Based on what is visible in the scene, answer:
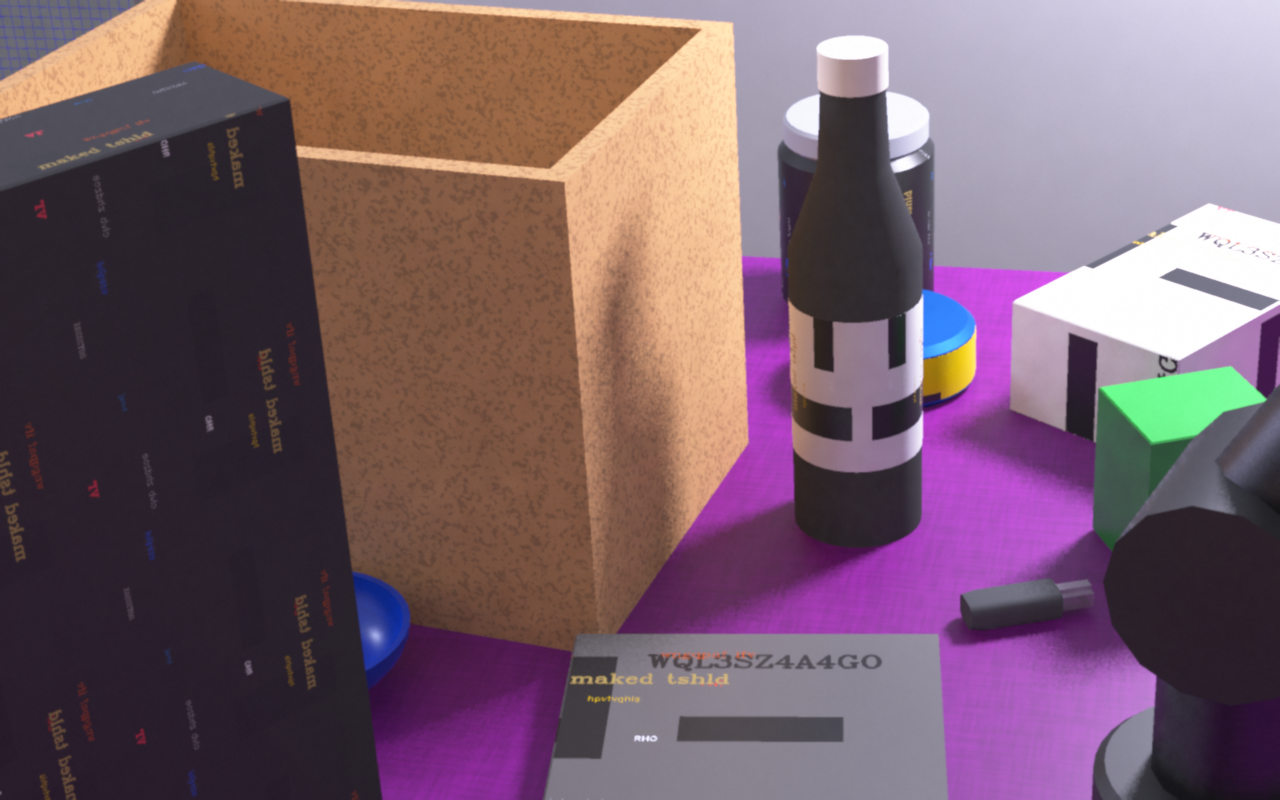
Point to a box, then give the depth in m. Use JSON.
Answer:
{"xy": [1151, 317], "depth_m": 1.104}

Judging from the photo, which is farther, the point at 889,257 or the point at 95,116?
the point at 889,257

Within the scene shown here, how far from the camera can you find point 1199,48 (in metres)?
1.506

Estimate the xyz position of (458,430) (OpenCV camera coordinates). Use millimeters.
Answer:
(-76, 13, 951)

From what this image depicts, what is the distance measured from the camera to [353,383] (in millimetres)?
960

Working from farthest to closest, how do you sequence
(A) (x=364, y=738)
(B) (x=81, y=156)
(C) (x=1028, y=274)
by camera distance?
(C) (x=1028, y=274), (A) (x=364, y=738), (B) (x=81, y=156)

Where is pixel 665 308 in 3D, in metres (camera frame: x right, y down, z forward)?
(0.011, -0.041, 1.003)

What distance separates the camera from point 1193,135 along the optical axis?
1.534m

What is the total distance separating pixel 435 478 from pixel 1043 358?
13.17 inches

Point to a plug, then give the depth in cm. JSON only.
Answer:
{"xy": [1023, 603], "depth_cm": 97.5}

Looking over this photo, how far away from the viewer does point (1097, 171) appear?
156.2 cm

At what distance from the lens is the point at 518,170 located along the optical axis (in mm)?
891

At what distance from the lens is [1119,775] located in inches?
32.56

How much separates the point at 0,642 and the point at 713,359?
455mm

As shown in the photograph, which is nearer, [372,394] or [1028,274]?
[372,394]

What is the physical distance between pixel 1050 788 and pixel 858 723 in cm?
7.8

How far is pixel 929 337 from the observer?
115.9 cm

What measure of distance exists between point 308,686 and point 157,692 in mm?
61

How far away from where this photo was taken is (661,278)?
993mm
